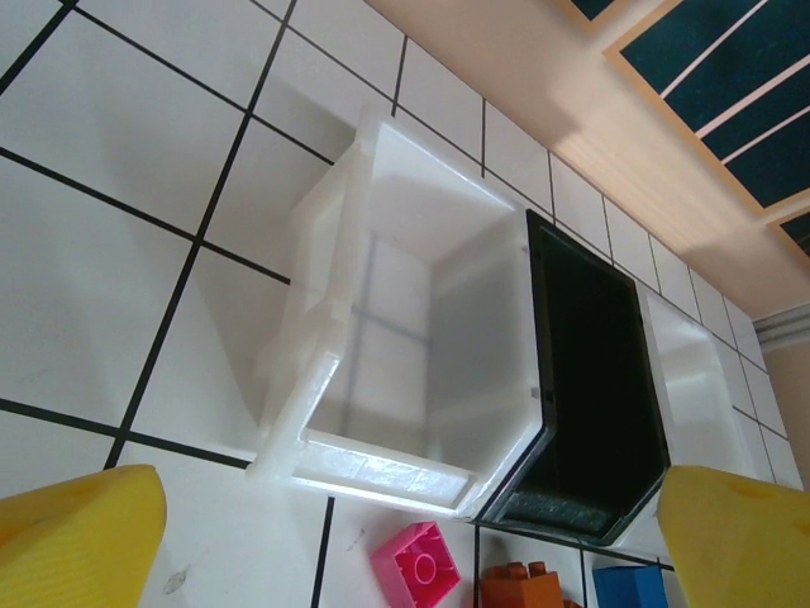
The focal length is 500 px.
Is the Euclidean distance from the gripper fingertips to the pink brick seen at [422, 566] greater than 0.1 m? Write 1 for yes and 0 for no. 1
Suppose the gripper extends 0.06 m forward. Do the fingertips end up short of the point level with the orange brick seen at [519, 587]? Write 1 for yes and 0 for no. 1
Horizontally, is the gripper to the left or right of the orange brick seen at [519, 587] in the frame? Left
